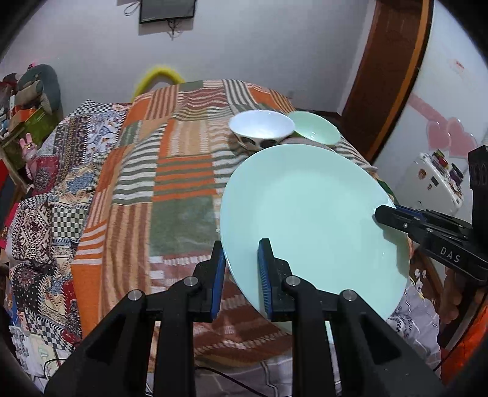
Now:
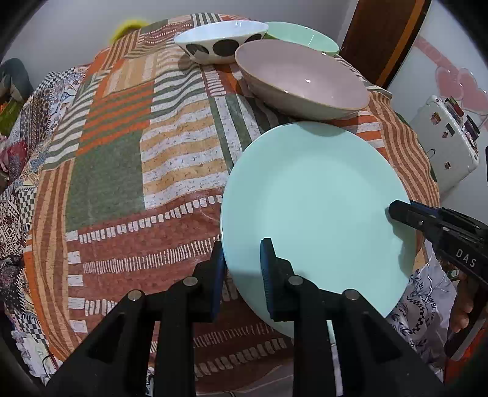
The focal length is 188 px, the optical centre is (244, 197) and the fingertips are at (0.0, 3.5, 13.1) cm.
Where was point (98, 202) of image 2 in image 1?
[183, 240]
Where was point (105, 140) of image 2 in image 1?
[180, 196]
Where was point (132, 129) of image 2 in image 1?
[203, 193]
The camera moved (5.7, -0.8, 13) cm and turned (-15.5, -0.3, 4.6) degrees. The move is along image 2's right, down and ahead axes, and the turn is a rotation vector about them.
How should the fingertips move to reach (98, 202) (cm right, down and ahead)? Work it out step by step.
Same point in image 1: (183, 240)
Lens distortion: too large to triangulate
Depth by eye: about 14.7 cm
Right of the camera: about -14.7 cm
Down from the camera: about 0.5 cm
Offset = (right, down, depth) - fingertips = (-14.7, 0.5, 14.7) - (0.0, 3.5, 13.1) = (-14.7, -3.0, 1.6) cm
Between the fingers? no
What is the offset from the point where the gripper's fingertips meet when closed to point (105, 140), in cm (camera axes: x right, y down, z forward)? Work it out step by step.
Same point in image 1: (180, 196)
Lens distortion: too large to triangulate
Depth by eye: about 17.3 cm
Right of the camera: about -16.9 cm
Down from the camera: about -6.9 cm
Offset = (right, down, depth) - fingertips = (-16.9, -6.9, 17.3) - (0.0, 3.5, 13.1) = (-16.9, -10.4, 4.2) cm
Between the fingers? no
